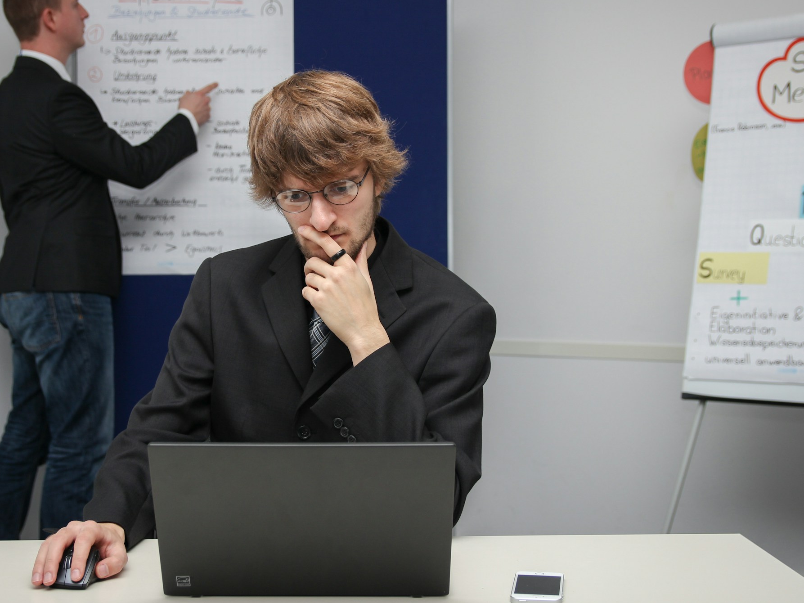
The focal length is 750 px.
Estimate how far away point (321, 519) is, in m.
0.86
